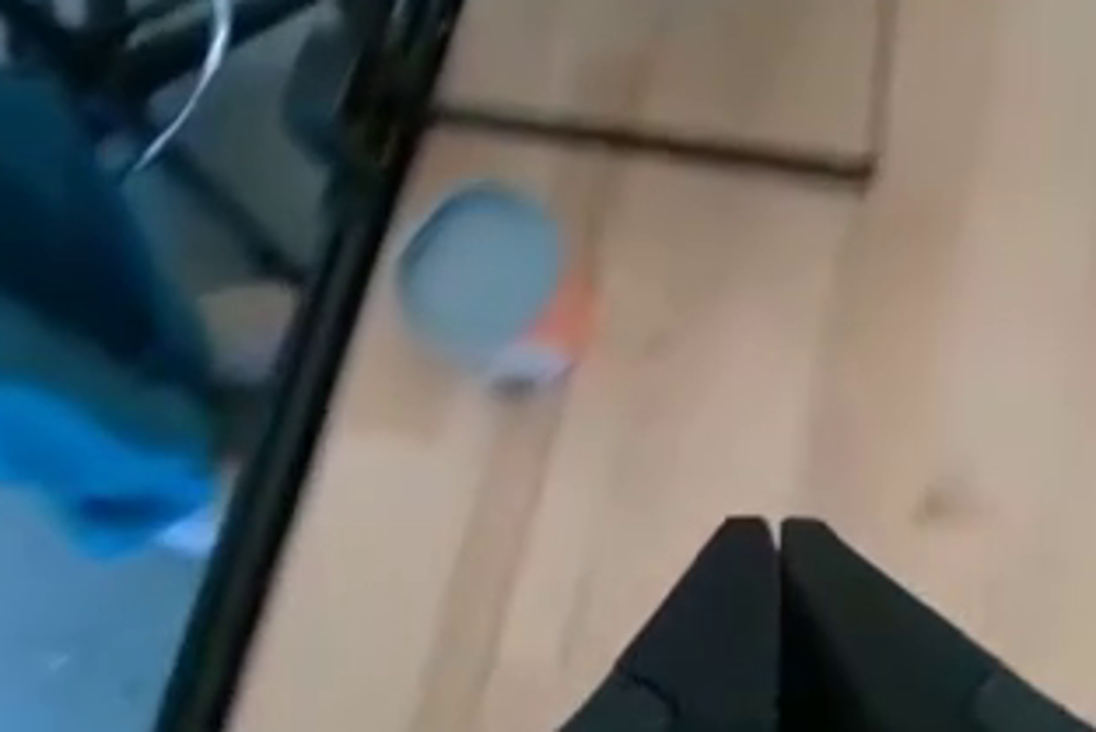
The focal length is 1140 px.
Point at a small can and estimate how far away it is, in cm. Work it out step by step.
Position in the image: (495, 299)
Edges: (445, 198), (538, 383)
Size in pixels = √((538 − 445)² + (383 − 198)²) = 207 px
Actual size ≈ 7.7 cm
Depth = focal length × actual size ÷ size in pixels = 1140 × 7.7 ÷ 207 = 42.4 cm
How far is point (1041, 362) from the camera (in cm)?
42.6
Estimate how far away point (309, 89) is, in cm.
44.1
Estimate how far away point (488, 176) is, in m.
0.485
